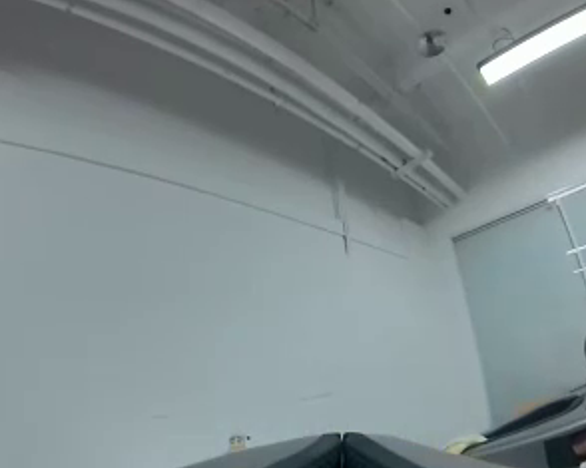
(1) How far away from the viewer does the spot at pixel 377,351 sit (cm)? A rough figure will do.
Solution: Around 184 centimeters
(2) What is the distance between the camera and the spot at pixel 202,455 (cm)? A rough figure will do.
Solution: Around 101 centimeters
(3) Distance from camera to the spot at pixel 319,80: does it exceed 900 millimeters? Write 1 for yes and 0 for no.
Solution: 1
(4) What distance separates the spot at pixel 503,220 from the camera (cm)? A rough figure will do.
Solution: Around 237 centimeters
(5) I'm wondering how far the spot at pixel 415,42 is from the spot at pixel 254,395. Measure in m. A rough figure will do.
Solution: Around 2.95 meters
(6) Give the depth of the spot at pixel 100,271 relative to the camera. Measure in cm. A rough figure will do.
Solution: Around 114 centimeters
